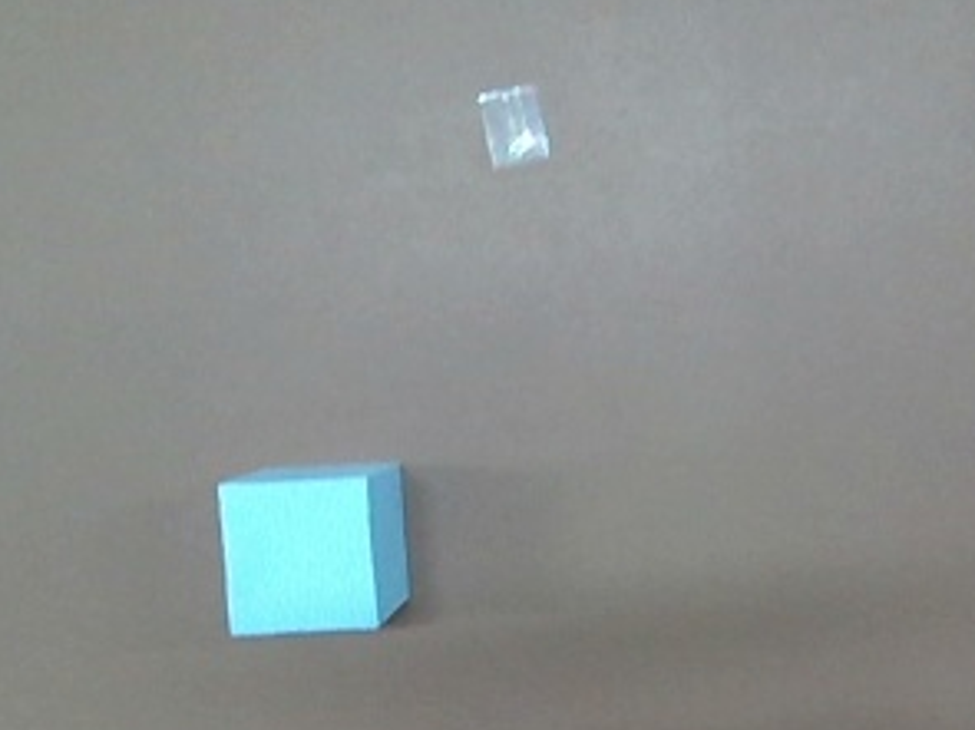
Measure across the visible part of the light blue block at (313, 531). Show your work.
Physical size ≈ 6.4 cm
Edges: (309, 471), (321, 633)
Apparent size = √((321 − 309)² + (633 − 471)²) = 162 px
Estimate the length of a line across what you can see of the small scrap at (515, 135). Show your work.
Physical size ≈ 3.4 cm
Edges: (506, 86), (522, 167)
Apparent size = √((522 − 506)² + (167 − 86)²) = 83 px
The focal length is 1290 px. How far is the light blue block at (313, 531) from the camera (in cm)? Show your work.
Depth = focal length × physical size / apparent size = 1290 × 6.4 / 162 = 51.0 cm
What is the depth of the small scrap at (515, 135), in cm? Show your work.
Depth = focal length × physical size / apparent size = 1290 × 3.4 / 83 = 52.8 cm
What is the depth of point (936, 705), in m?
0.575
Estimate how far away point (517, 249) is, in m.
0.540
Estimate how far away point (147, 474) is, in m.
0.557
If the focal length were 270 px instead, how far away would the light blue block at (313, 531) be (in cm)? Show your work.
Depth = focal length × physical size / apparent size = 270 × 6.4 / 162 = 10.7 cm
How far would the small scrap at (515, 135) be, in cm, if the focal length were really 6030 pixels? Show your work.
Depth = focal length × physical size / apparent size = 6030 × 3.4 / 83 = 247.0 cm
